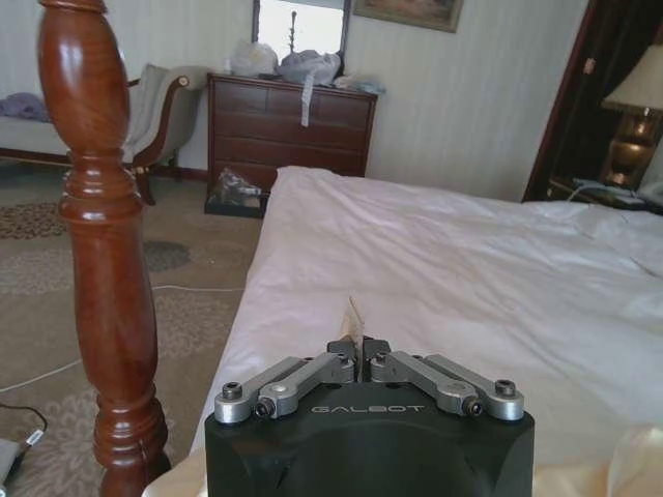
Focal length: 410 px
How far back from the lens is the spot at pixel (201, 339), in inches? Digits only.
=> 61.7
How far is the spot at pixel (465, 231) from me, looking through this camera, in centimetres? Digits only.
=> 119.3
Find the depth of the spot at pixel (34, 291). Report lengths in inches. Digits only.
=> 66.7
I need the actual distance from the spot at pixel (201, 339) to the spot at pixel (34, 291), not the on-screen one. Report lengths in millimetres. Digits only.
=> 775
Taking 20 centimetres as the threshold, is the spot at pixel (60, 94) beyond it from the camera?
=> Yep
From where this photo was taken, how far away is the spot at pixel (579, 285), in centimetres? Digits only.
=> 96.2
